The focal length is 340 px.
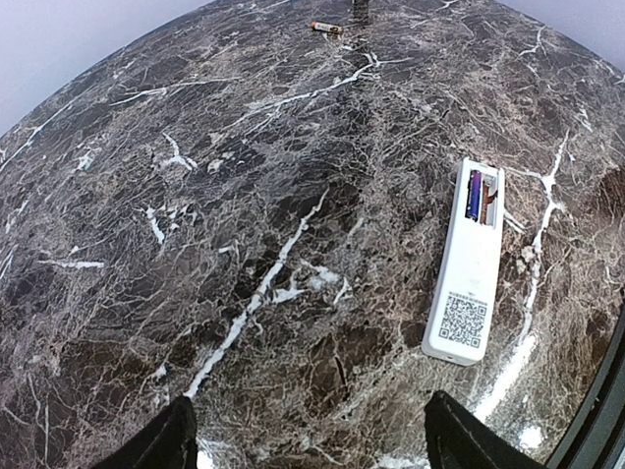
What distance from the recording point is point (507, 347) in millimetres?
182

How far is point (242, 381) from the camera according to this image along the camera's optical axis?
0.605 feet

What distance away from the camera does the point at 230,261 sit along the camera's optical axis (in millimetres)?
226

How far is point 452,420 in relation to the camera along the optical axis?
0.240ft

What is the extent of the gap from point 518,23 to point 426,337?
21.76 inches

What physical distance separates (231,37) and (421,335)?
0.42 metres

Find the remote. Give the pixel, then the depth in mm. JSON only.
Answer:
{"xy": [465, 273], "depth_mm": 188}

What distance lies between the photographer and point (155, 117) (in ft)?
1.04

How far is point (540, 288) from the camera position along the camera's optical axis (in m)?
0.20

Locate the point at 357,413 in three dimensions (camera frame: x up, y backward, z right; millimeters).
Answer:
(-101, -172, 26)

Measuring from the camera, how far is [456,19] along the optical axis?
16.05 inches

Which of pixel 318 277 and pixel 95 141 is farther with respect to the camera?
pixel 95 141

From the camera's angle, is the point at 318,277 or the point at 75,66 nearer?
the point at 318,277

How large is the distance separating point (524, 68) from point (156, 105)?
45.0cm

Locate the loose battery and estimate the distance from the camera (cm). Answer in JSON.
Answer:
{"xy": [327, 28], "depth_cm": 38.7}

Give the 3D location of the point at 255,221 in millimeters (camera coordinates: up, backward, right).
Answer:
(9, -241, -41)

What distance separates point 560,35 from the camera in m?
0.41

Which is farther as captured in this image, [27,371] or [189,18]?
[189,18]

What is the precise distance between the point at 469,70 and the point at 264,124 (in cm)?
24.6
